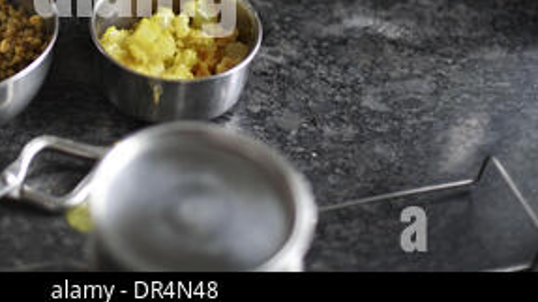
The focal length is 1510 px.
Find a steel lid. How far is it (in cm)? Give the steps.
Position in the image: (199, 203)
Opposite edges: (92, 194), (315, 212)
Span in pixels = sqrt((315 - 92)**2 + (212 - 194)**2) = 224 px
Real span ~ 10.3 cm
Distance = focal length * real span / span in pixels = 1510 * 10.3 / 224 = 69.4 cm
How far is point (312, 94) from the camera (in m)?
0.898
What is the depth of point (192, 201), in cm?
69.0
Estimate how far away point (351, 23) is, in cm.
95.4
